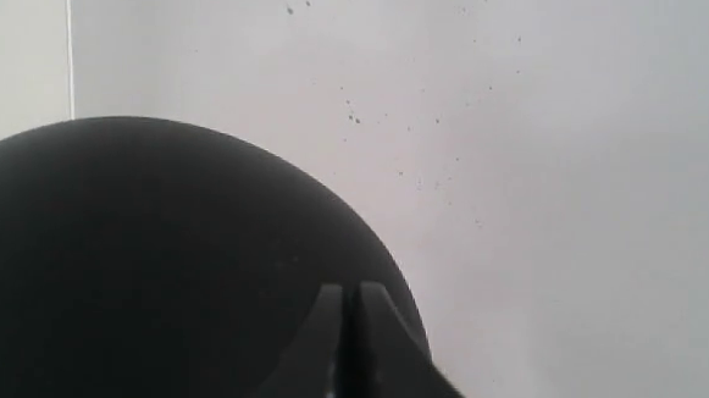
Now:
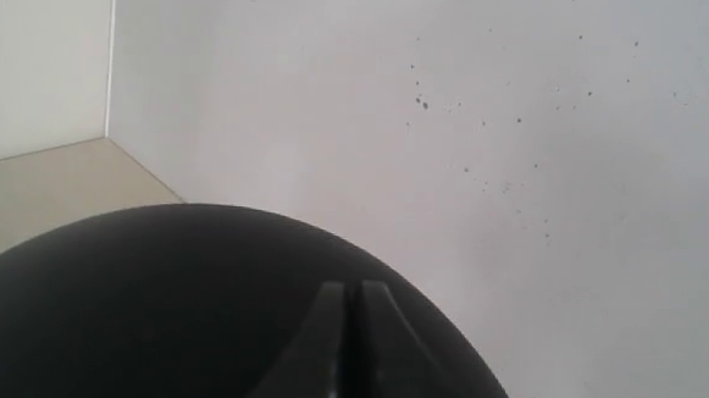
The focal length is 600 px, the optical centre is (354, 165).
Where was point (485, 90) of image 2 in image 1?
[405, 99]
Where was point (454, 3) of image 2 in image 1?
[367, 26]
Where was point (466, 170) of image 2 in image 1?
[402, 173]
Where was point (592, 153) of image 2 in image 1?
[501, 139]
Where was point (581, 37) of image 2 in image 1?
[474, 40]
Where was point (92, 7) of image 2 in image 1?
[51, 80]
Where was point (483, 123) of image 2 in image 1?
[409, 129]
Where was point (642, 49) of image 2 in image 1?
[523, 42]
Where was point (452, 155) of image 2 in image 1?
[387, 162]
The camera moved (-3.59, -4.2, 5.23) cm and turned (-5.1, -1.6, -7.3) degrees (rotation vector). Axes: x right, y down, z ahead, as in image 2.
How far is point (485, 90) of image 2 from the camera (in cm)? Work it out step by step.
Match in image 1: (405, 99)
Lens distortion: small
With the camera's turn undone = (405, 99) rotated by (5.1, 1.6, 7.3) degrees = (434, 52)
Disparity in x = 434 − 485 = -51 px
Pixels from centre = 434 − 354 = 80 px
Depth = (focal length × move right − pixels from centre × move ahead) ÷ disparity = (600 × (-3.59) − 80 × 5.23) ÷ (-51) = (-2154 − 418.4) ÷ (-51) = -2572.4 ÷ (-51) = 50.4 cm
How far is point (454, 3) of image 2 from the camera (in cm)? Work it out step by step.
Match in image 1: (367, 26)
Lens distortion: small
With the camera's turn undone = (367, 26) rotated by (5.1, 1.6, 7.3) degrees = (406, -28)
Disparity in x = 406 − 454 = -48 px
Pixels from centre = 406 − 354 = 52 px
Depth = (focal length × move right − pixels from centre × move ahead) ÷ disparity = (600 × (-3.59) − 52 × 5.23) ÷ (-48) = (-2154 − 271.96) ÷ (-48) = -2425.96 ÷ (-48) = 50.5 cm
